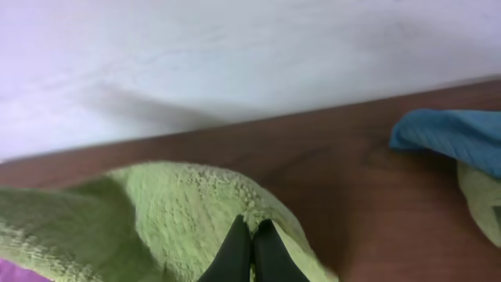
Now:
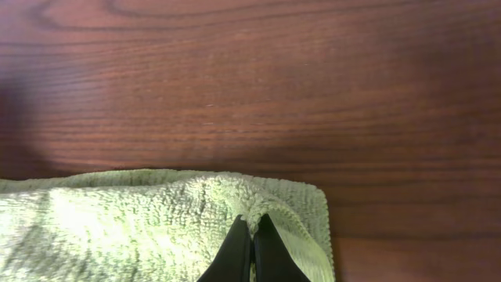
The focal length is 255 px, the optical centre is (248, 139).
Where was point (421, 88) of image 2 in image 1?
[393, 266]
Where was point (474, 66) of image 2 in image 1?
[420, 255]
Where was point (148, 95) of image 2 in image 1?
hidden
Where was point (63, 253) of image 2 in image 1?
out of view
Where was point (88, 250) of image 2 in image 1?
out of view
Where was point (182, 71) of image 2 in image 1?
hidden
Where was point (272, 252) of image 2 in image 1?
on the gripper
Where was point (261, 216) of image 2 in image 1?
on the gripper
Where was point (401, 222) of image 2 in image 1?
out of view
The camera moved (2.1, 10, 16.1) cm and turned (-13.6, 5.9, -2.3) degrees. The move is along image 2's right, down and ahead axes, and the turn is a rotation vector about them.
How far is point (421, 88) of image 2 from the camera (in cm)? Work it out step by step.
Match in image 1: (393, 266)
Lens distortion: small
Without the rotation = (393, 266) rotated by (13.6, -5.9, 2.3) degrees = (347, 198)
Shift in y = 198 − 88 = 110 px
Pixels from centre = 198 − 139 = 59 px
Depth = (focal length × move down − pixels from centre × move ahead) / shift = (255 × 10 − 59 × 16.1) / 110 = (2550 − 949.9) / 110 = 1600.1 / 110 = 14.5 cm
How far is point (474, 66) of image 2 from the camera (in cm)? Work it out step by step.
Match in image 1: (420, 255)
Lens distortion: small
Without the rotation = (420, 255) rotated by (13.6, -5.9, 2.3) degrees = (371, 189)
Shift in y = 189 − 66 = 123 px
Pixels from centre = 189 − 139 = 50 px
Depth = (focal length × move down − pixels from centre × move ahead) / shift = (255 × 10 − 50 × 16.1) / 123 = (2550 − 805) / 123 = 1745 / 123 = 14.2 cm
